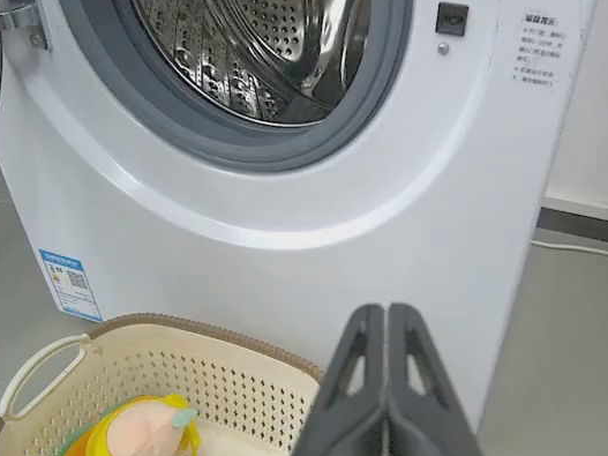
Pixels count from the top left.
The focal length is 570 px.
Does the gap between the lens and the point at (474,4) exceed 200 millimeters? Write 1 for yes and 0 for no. 1
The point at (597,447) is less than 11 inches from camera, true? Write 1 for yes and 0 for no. 0
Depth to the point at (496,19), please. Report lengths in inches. It's about 16.0 inches away.
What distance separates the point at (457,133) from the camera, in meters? That's 0.457 meters.
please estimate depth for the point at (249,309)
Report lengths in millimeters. Maybe 665 millimeters.
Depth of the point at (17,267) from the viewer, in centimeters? Depth: 99.6 centimeters.
